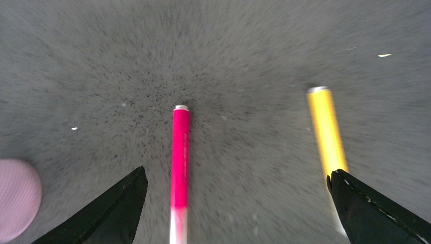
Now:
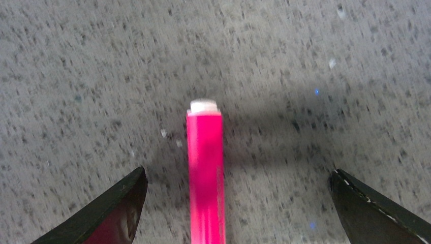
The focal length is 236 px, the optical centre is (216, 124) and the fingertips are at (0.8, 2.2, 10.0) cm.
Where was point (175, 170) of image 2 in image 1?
[167, 138]
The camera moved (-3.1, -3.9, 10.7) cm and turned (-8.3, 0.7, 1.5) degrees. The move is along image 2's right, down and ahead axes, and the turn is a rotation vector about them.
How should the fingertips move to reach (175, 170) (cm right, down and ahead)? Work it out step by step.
Match in image 1: (167, 138)
Lens distortion: small
Corrected for the turn = (167, 138) rotated by (8.3, -0.7, -1.5) degrees = (164, 105)
Shift in y = 105 - 170 = -65 px
Pixels from centre = 105 - 124 = -19 px
Depth = (focal length · move down - pixels from centre · move ahead) / shift = (236 · (-3.9) - (-19) · 10.7) / (-65) = (-920.4 - (-203.3)) / (-65) = -717.1 / (-65) = 11.0 cm
Right of the camera = (x - centre x) · depth / focal length = (175 - 216) · 11.0 / 236 = -1.9 cm
Down from the camera = (y - centre y) · depth / focal length = (170 - 124) · 11.0 / 236 = 2.1 cm
From the fingertips = (right, down, depth) - fingertips = (-1.9, 2.1, 11.0) - (0.8, 2.2, 10.0) = (-2.7, -0.1, 1.0) cm
Between the fingers? maybe
